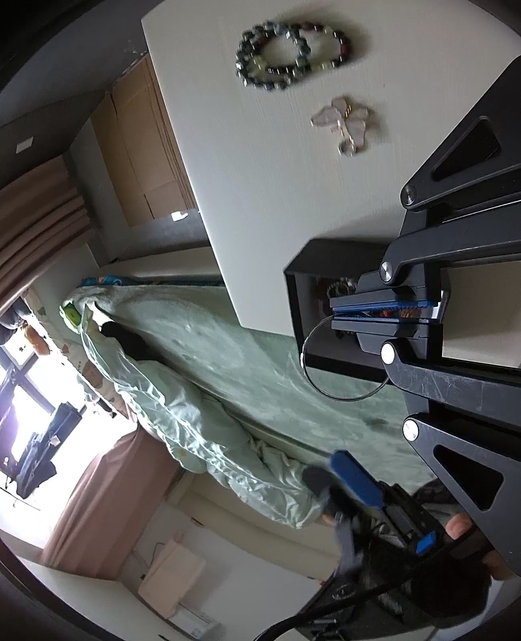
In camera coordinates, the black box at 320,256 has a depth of 17.1 cm.
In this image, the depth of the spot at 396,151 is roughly 12.4 cm.
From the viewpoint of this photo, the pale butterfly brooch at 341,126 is 12.8 cm away.
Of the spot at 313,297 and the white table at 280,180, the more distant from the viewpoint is the spot at 313,297.
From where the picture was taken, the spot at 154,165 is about 70.6 cm away.
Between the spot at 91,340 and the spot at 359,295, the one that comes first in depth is the spot at 359,295.
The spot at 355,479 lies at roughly 15.6 cm from the camera.
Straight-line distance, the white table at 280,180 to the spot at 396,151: 9.3 cm.
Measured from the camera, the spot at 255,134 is 15.5 cm away.
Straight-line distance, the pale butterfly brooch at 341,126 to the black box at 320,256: 9.8 cm.
